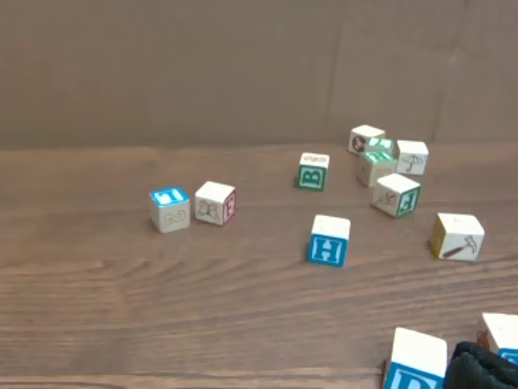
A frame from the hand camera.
The lettered cube at <410, 371> and the pale wooden alphabet cube at <215, 196>: which is further from the camera?
Answer:
the pale wooden alphabet cube
How wide is the pale wooden alphabet cube at <215, 196> where the fingers would close on it in cm?
Answer:
3.9cm
